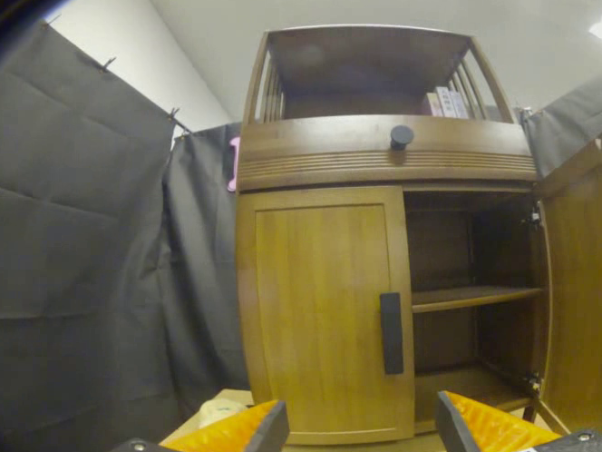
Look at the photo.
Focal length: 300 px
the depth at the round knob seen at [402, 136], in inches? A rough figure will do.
Around 17 inches.
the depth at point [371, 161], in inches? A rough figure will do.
Around 18 inches.
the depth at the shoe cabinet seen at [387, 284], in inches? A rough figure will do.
Around 16 inches.
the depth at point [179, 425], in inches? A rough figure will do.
Around 31 inches.
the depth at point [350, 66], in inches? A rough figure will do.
Around 30 inches.
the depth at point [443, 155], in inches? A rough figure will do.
Around 17 inches.
